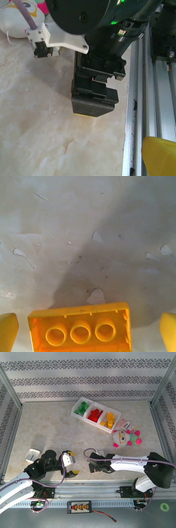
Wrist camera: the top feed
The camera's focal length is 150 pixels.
Is the gripper going to be short of the metal rail at pixel (164, 91) even after moving 360 mm in the direction it points?

no

How should I move, left or right, to get my gripper in line with the metal rail at pixel (164, 91)?

right

